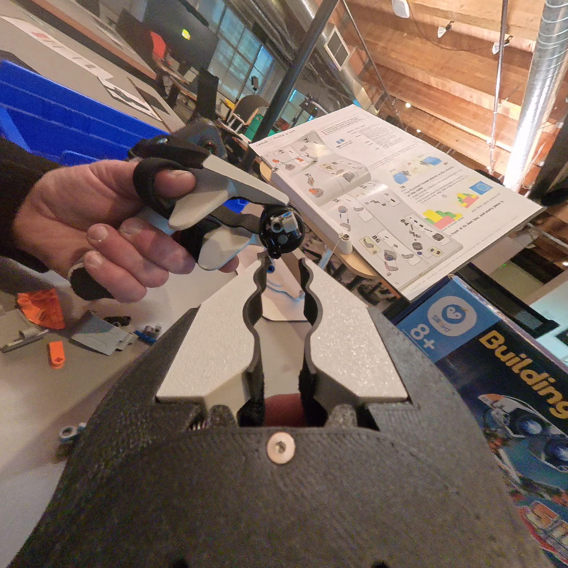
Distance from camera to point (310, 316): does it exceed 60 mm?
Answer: yes
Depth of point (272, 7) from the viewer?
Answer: 441.8 cm
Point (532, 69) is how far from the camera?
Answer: 217.7 cm
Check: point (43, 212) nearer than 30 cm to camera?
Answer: yes
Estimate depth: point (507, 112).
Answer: 378.4 cm
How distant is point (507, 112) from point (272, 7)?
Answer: 449.8 cm
